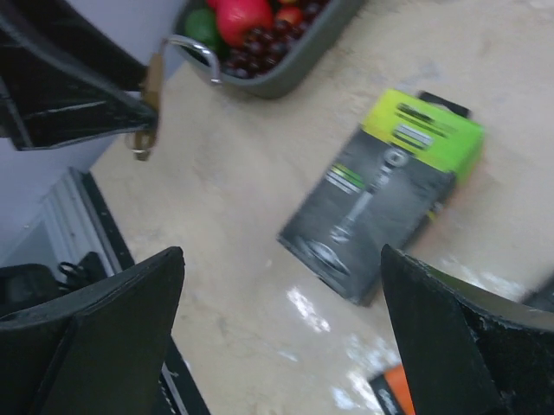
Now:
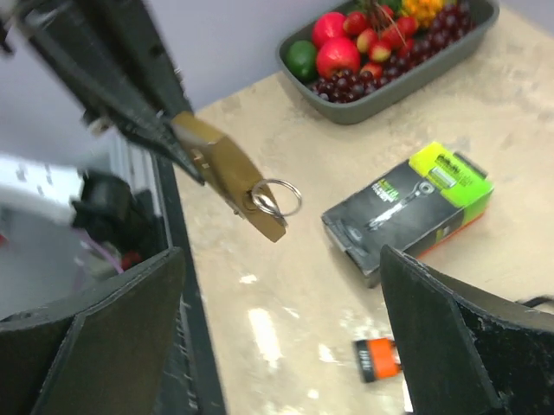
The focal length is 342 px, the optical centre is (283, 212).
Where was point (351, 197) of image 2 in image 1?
[304, 203]
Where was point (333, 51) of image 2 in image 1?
[233, 10]
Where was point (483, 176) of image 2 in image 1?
[465, 116]
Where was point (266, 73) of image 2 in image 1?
[174, 66]
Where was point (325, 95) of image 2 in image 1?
[241, 71]
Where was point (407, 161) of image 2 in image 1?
[362, 127]
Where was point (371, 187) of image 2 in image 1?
[326, 178]
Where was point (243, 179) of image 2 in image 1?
moved
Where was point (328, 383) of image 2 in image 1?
out of view
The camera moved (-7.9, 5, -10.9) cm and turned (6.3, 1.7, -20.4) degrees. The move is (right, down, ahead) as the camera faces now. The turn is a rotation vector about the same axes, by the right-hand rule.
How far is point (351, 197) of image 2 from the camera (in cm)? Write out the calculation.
Match in image 1: (304, 203)
Lens distortion: small
With the camera's turn undone = (304, 203) rotated by (-6.3, -1.7, 20.4) degrees = (289, 246)
Disparity in x = 289 − 351 = -62 px
Pixels from centre = 289 − 283 = 6 px
Depth = (focal length × move right − pixels from centre × move ahead) / disparity = (342 × (-7.9) − 6 × (-10.9)) / (-62) = (-2701.8 − (-65.4)) / (-62) = -2636.4 / (-62) = 42.5 cm
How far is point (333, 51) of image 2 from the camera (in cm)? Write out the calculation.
Match in image 1: (233, 10)
Lens distortion: small
With the camera's turn undone = (233, 10) rotated by (-6.3, -1.7, 20.4) degrees = (289, 51)
Disparity in x = 289 − 333 = -44 px
Pixels from centre = 289 − 283 = 6 px
Depth = (focal length × move right − pixels from centre × move ahead) / disparity = (342 × (-7.9) − 6 × (-10.9)) / (-44) = (-2701.8 − (-65.4)) / (-44) = -2636.4 / (-44) = 59.9 cm
